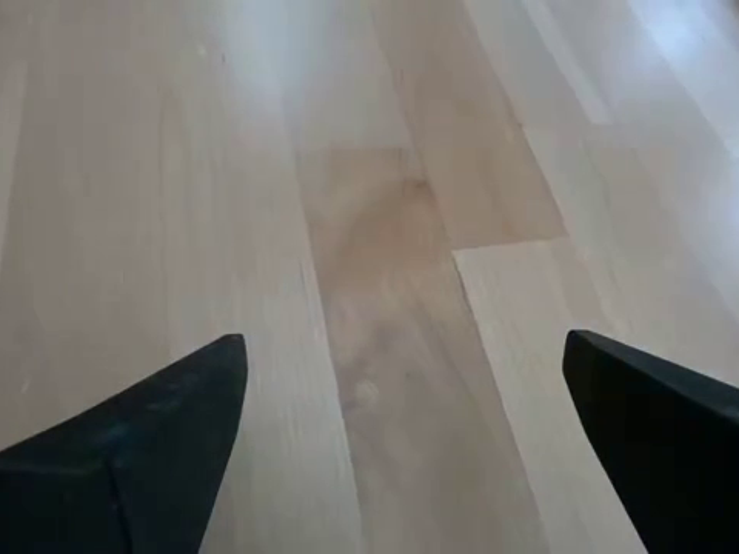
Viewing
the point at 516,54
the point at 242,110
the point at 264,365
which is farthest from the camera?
the point at 516,54

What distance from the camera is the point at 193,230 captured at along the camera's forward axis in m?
0.161

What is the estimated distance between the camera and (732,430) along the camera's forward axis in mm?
67

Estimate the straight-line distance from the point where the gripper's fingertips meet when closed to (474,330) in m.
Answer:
0.058

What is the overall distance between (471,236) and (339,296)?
2.11 inches

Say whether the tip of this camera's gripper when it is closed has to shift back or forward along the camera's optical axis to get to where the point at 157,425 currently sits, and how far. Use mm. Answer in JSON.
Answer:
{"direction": "back", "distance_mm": 40}

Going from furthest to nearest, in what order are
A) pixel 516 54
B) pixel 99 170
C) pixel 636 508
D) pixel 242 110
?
pixel 516 54, pixel 242 110, pixel 99 170, pixel 636 508

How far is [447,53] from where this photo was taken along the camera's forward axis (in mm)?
226

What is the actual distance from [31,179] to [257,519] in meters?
0.130

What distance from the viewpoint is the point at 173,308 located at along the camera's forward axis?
0.483ft

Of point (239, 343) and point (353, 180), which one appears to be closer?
point (239, 343)

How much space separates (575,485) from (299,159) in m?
0.137

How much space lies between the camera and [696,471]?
2.83 inches

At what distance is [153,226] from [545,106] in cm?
16.8

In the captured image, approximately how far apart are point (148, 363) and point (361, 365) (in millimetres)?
60

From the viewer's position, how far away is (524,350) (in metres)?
0.160

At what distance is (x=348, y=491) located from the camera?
13.1 cm

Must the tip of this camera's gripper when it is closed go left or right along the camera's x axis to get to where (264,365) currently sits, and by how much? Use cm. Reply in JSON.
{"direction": "left", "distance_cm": 3.7}

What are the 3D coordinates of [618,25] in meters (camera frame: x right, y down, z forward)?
(0.127, -0.129, 0.260)

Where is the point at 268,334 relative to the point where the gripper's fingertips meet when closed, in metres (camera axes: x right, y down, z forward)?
(-0.037, -0.002, 0.039)

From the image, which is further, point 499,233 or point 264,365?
point 499,233

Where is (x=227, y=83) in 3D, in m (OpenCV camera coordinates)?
(-0.056, -0.076, 0.195)

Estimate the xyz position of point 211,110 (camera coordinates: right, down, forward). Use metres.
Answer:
(-0.060, -0.063, 0.187)

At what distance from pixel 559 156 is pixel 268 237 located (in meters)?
0.123

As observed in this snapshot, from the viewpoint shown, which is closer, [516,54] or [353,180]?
[353,180]

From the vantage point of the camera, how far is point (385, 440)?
13.9 centimetres

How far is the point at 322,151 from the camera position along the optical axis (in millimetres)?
186
